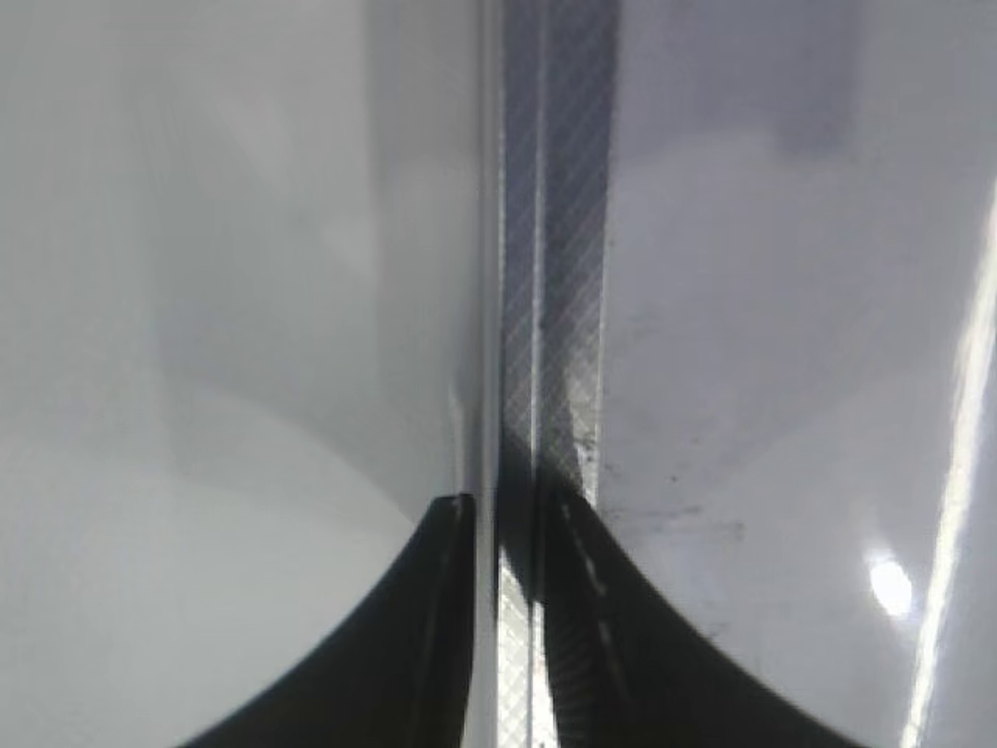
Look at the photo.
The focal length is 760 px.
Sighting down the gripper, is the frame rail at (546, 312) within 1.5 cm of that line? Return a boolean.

false

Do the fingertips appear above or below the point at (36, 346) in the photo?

below

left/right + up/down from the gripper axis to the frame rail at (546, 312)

right 0.5 cm, up 3.7 cm

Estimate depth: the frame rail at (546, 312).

11.3 cm

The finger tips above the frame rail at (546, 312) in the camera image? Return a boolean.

false

